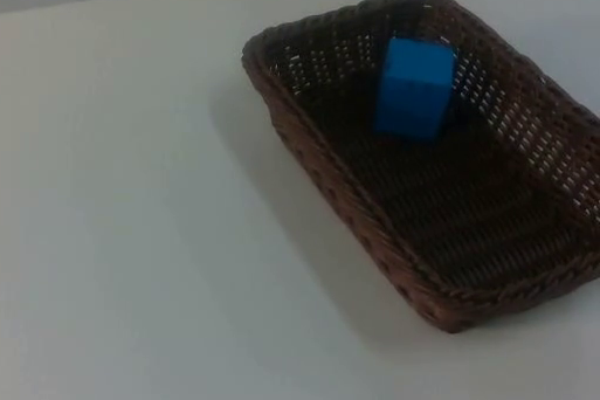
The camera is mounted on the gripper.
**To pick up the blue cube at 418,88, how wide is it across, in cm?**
5.1

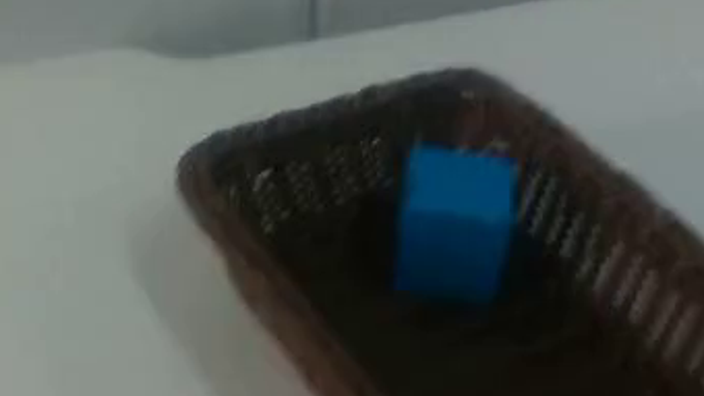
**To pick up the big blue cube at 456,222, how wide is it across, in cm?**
5.3

